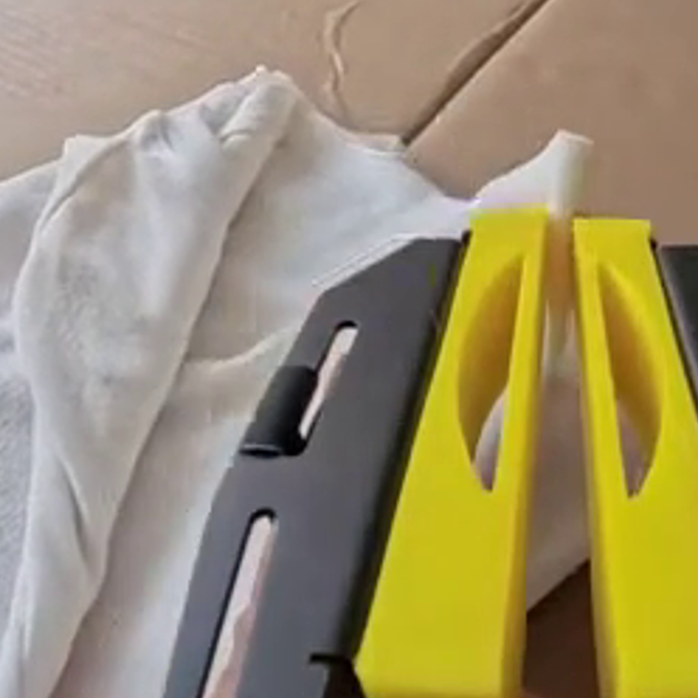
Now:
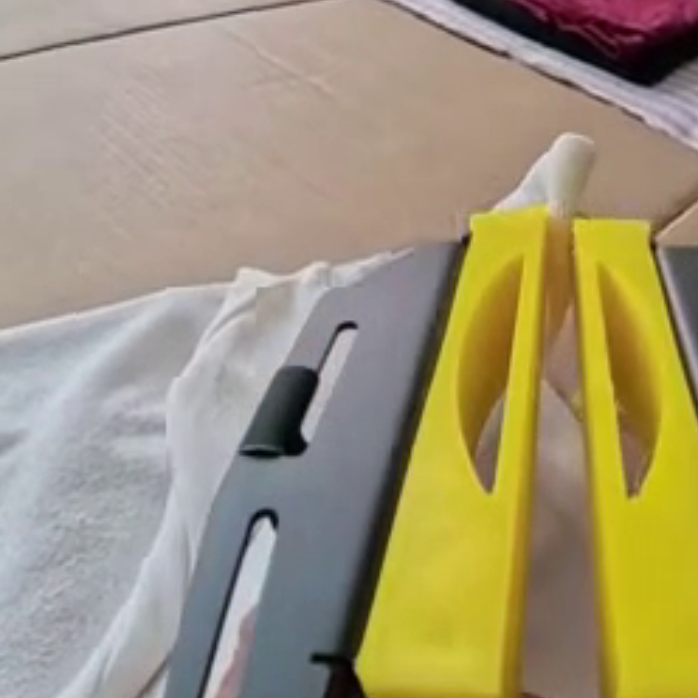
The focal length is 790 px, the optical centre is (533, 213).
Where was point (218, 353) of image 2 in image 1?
[55, 241]
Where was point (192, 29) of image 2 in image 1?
out of view
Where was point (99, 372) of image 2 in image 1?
out of view
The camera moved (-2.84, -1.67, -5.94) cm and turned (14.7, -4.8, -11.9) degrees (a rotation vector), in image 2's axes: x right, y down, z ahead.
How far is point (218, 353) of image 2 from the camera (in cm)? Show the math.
Same point in image 1: (55, 241)
Lens distortion: too large to triangulate
Depth by eye ≈ 40.7 cm
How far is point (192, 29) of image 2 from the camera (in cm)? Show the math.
Same point in image 1: out of view, so can't triangulate
Depth by eye ≈ 81.5 cm
